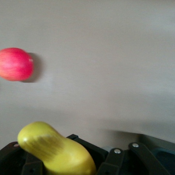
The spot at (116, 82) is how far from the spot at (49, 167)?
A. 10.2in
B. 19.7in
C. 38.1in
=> A
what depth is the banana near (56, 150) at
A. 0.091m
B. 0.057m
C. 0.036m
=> A
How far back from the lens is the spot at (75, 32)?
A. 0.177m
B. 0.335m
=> B
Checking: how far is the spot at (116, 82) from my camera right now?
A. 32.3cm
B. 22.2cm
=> A
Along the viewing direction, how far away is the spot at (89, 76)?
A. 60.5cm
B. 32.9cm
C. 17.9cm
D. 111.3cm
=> B
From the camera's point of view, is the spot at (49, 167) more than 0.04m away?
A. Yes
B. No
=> A
